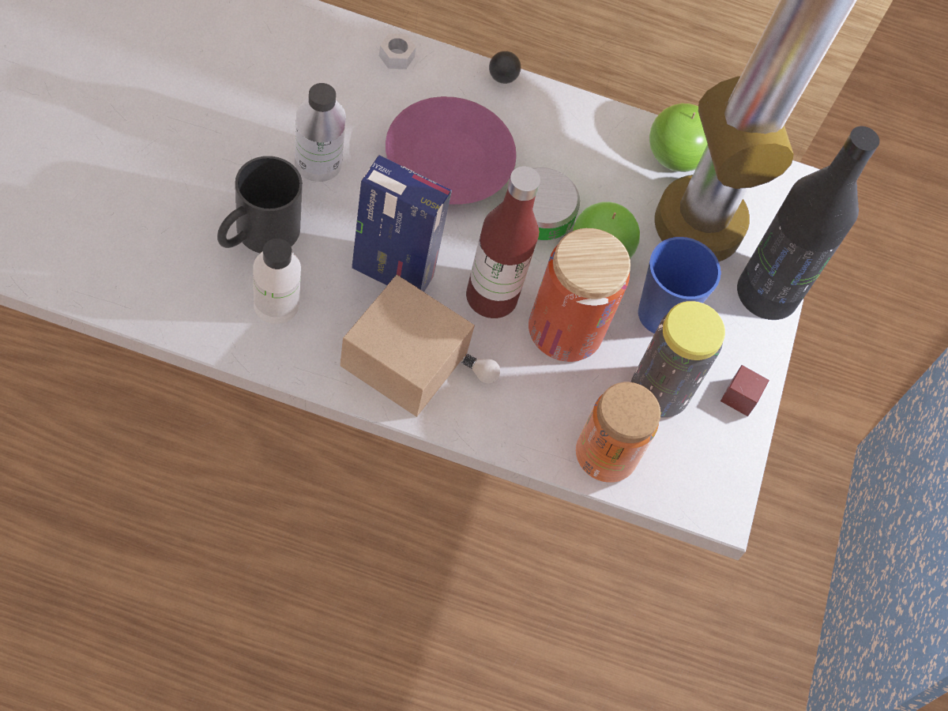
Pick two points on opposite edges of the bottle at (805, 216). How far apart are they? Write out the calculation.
True size ≈ 7.4 cm
Edge pixels: (783, 201), (841, 240)
Size in the image = √((841 − 783)² + (240 − 201)²) = 70 px
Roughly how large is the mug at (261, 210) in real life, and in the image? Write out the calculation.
True size ≈ 10.8 cm
Edge pixels: (255, 251), (270, 156)
Size in the image = √((270 − 255)² + (251 − 156)²) = 96 px
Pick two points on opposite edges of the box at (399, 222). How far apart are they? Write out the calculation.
True size ≈ 9.4 cm
Edge pixels: (357, 214), (442, 232)
Size in the image = √((442 − 357)² + (232 − 214)²) = 87 px
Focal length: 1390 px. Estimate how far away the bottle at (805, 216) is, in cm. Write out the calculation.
Depth = focal length × true size / size in the image = 1390 × 7.4 / 70 = 146.9 cm
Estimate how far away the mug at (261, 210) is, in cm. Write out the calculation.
Depth = focal length × true size / size in the image = 1390 × 10.8 / 96 = 156.4 cm
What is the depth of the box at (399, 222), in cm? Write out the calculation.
Depth = focal length × true size / size in the image = 1390 × 9.4 / 87 = 150.2 cm
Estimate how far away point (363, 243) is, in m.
1.53
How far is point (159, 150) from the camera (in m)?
1.62
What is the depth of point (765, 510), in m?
2.21
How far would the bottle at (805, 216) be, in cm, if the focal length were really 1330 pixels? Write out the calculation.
Depth = focal length × true size / size in the image = 1330 × 7.4 / 70 = 140.6 cm
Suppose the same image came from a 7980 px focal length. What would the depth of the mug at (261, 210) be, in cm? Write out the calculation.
Depth = focal length × true size / size in the image = 7980 × 10.8 / 96 = 897.8 cm
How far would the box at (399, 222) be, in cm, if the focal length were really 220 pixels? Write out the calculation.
Depth = focal length × true size / size in the image = 220 × 9.4 / 87 = 23.8 cm
